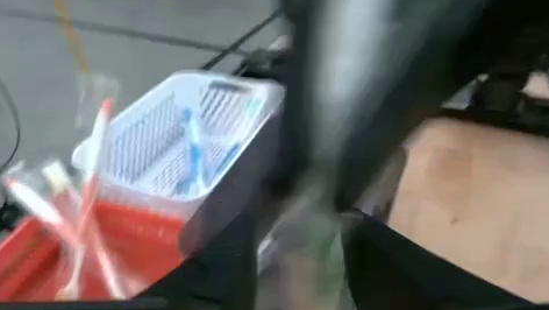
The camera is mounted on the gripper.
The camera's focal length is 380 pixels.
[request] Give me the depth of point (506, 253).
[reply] It's 13.6 in away.
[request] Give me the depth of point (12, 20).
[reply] It's 134.8 in away.
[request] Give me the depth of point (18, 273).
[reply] It's 12.0 in away.
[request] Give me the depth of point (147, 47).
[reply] It's 112.0 in away.
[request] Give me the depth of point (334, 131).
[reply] It's 2.8 in away.
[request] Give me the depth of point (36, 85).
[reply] It's 94.7 in away.
